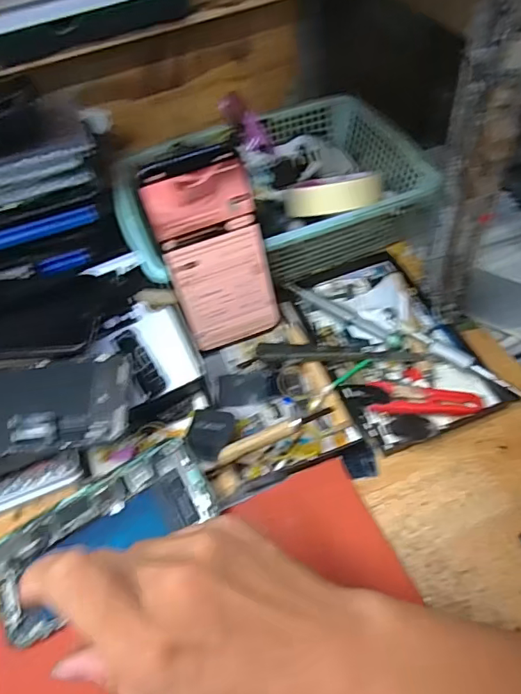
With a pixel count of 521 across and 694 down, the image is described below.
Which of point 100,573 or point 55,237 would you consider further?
point 55,237

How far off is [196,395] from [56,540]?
14.2 centimetres

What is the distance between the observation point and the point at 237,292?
0.41 metres

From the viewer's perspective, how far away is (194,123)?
50.1 cm

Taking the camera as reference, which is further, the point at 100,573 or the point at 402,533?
the point at 402,533

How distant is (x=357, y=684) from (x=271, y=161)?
43.3 cm

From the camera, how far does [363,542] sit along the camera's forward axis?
321mm

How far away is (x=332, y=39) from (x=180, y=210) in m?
0.57

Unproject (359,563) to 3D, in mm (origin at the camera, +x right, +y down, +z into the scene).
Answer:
(62, 135, 311)

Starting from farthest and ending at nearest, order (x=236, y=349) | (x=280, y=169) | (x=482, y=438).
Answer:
(x=280, y=169)
(x=236, y=349)
(x=482, y=438)

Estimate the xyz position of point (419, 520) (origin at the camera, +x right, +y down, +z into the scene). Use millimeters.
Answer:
(106, 116, 333)

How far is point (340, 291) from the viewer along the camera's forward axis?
0.46 m

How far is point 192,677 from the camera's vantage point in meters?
0.18

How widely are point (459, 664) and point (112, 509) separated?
8.98 inches

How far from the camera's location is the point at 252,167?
484 mm

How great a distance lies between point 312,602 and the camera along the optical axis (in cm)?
21.4

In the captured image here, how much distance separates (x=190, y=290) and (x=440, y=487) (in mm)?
234

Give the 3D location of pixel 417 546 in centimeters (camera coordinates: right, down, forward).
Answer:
(10.2, 12.9, 32.2)

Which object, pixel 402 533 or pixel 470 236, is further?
pixel 470 236

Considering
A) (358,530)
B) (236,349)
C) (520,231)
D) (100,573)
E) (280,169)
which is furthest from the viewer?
(520,231)

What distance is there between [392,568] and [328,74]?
741mm

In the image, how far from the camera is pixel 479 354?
0.41 meters

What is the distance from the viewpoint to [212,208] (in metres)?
0.36
